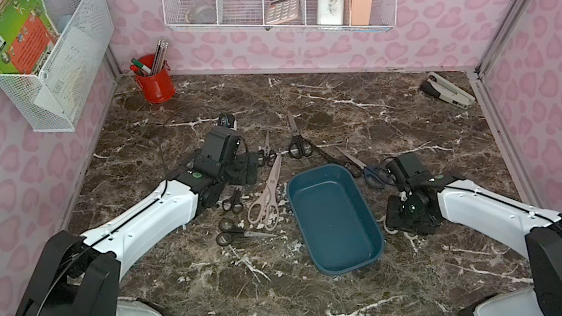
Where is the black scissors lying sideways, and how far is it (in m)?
(224, 237), 0.891 m
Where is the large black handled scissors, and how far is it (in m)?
(299, 147), 1.047 m
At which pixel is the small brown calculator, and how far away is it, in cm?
(286, 8), 96.3 cm
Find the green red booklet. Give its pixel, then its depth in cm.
(19, 37), 73.5 cm
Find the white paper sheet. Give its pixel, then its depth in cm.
(79, 58), 88.7 cm
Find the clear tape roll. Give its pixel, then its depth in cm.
(199, 13), 94.7 cm
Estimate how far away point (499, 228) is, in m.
0.534
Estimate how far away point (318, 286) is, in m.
0.825
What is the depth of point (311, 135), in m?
1.079
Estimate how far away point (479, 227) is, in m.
0.575
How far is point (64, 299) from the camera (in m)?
0.448
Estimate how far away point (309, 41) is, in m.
1.188
